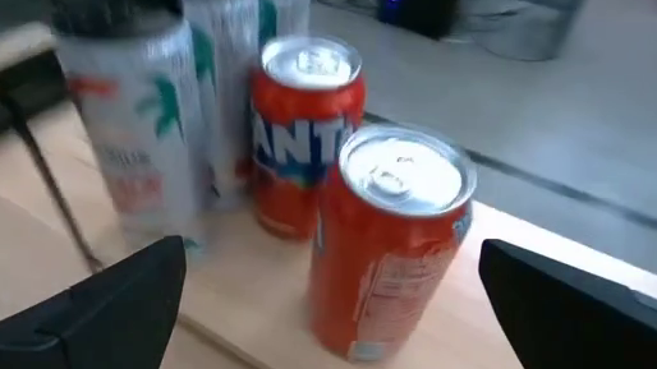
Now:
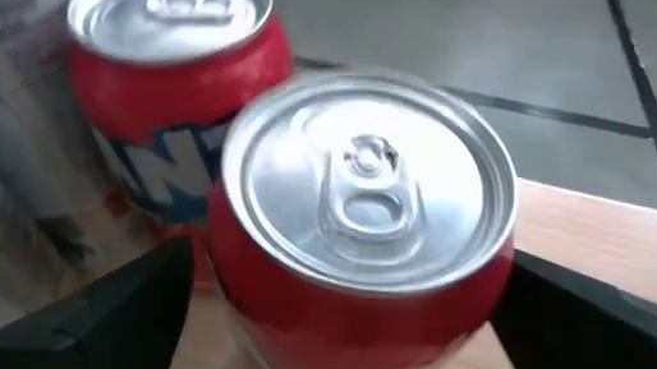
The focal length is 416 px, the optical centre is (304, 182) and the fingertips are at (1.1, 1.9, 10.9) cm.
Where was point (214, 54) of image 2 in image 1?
[326, 89]
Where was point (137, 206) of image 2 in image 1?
[262, 164]
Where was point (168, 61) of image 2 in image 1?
[303, 88]
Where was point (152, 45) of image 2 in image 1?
[298, 79]
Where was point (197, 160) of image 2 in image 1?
[307, 140]
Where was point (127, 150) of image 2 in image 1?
[273, 127]
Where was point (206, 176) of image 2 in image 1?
[308, 151]
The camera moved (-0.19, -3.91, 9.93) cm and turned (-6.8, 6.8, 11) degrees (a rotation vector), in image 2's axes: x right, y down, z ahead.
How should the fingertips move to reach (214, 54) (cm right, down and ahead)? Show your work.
In image 1: (326, 89)
Lens distortion: small
Without the rotation = (326, 89) rotated by (6.8, -6.8, -11) degrees = (253, 38)
Disparity in x = 253 - 214 = 39 px
Pixels from centre = 253 - 304 = -51 px
Depth = (focal length × move right - pixels from centre × move ahead) / disparity = (416 × (-0.19) - (-51) × 9.93) / 39 = (-79.04 - (-506.43)) / 39 = 427.39 / 39 = 11.0 cm
Right of the camera = (x - centre x) × depth / focal length = (214 - 304) × 11.0 / 416 = -2.4 cm
Down from the camera = (y - centre y) × depth / focal length = (54 - 182) × 11.0 / 416 = -3.4 cm
Offset = (right, down, depth) - fingertips = (-2.4, -3.4, 11.0) - (1.1, 1.9, 10.9) = (-3.5, -5.3, 0.1) cm
Between the fingers? no
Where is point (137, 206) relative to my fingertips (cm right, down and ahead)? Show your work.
In image 1: (262, 164)
Lens distortion: small
Without the rotation = (262, 164) rotated by (6.8, -6.8, -11) degrees = (203, 127)
Disparity in y = 127 - 206 = -79 px
Pixels from centre = 127 - 182 = -55 px
Depth = (focal length × move down - pixels from centre × move ahead) / disparity = (416 × (-3.91) - (-55) × 9.93) / (-79) = (-1626.56 - (-546.15)) / (-79) = -1080.41 / (-79) = 13.7 cm
Right of the camera = (x - centre x) × depth / focal length = (137 - 304) × 13.7 / 416 = -5.5 cm
Down from the camera = (y - centre y) × depth / focal length = (206 - 182) × 13.7 / 416 = 0.8 cm
Offset = (right, down, depth) - fingertips = (-5.5, 0.8, 13.7) - (1.1, 1.9, 10.9) = (-6.6, -1.1, 2.8) cm
Between the fingers? no
